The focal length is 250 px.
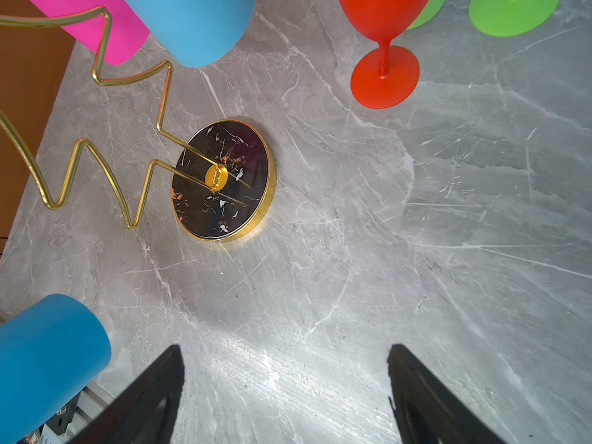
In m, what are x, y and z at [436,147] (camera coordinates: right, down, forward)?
(0.145, -0.073, 0.264)

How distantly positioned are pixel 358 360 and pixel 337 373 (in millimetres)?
26

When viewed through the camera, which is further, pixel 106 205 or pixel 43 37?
pixel 43 37

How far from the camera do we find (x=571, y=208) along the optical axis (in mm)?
223

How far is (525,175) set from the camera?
237mm

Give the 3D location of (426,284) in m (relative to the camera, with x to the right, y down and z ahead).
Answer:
(0.126, 0.056, 0.248)

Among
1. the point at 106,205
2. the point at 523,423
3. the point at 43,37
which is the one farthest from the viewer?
the point at 43,37

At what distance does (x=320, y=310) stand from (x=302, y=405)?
0.303 feet

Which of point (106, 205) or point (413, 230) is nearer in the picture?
point (413, 230)

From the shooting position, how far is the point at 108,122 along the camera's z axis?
45.0 centimetres

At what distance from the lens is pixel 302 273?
0.288m

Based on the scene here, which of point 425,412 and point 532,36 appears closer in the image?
point 425,412

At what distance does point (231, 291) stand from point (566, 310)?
31.8 centimetres

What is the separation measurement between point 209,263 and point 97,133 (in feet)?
1.178

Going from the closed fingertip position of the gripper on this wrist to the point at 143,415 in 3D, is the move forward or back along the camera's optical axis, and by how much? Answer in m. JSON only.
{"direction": "back", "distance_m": 0.027}

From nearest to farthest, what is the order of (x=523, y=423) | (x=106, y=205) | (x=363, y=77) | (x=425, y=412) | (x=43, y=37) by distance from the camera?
(x=425, y=412) → (x=523, y=423) → (x=363, y=77) → (x=106, y=205) → (x=43, y=37)

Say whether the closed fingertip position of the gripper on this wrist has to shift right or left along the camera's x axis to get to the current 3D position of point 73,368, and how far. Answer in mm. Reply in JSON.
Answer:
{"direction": "left", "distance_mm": 176}

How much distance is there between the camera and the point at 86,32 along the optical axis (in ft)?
0.636

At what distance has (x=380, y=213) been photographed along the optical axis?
0.889ft

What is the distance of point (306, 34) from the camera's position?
1.104ft

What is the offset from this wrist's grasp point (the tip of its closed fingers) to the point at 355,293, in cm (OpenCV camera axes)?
(6.7, 2.2, 17.1)

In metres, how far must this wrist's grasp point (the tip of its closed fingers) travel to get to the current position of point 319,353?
0.194

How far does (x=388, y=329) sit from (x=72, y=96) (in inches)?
28.04

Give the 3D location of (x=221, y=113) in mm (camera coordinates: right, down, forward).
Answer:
(-113, -152, 364)

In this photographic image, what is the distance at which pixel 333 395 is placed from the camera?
10.20 inches

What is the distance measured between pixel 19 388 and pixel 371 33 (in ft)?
1.196

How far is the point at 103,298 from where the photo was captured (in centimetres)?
38.3
